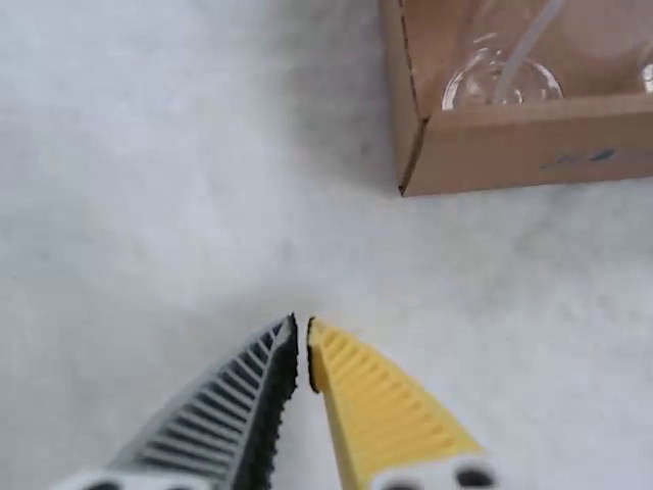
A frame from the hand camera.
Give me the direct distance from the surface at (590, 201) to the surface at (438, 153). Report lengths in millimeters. The direct distance between the surface at (590, 201) and the surface at (438, 153) works out to 72 mm.
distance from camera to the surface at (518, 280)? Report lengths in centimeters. The surface at (518, 280) lies at roughly 16.5 cm from the camera.
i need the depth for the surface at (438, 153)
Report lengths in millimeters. The camera is separated from the surface at (438, 153) by 134 mm.
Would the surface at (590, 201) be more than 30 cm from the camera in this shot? No.
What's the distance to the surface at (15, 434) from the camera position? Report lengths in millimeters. The depth of the surface at (15, 434) is 167 mm.
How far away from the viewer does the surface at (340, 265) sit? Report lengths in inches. Along the camera's viewing axis, the surface at (340, 265) is 6.6 in out.
